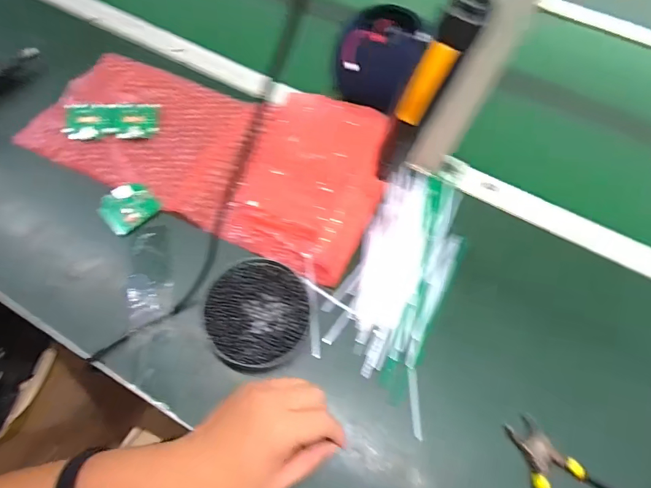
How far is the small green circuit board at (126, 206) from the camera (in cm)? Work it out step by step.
Opposite edges: (104, 223), (150, 191)
True span ≈ 6.5 cm
Span in pixels = sqrt((150 - 104)^2 + (223 - 191)^2) = 56 px
Focal length ≈ 410 px
Depth = focal length * true span / span in pixels = 410 * 6.5 / 56 = 47.6 cm
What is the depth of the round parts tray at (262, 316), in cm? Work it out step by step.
Opposite edges: (256, 259), (256, 373)
True span ≈ 11.9 cm
Span in pixels = 373 - 259 = 114 px
Depth = focal length * true span / span in pixels = 410 * 11.9 / 114 = 42.8 cm
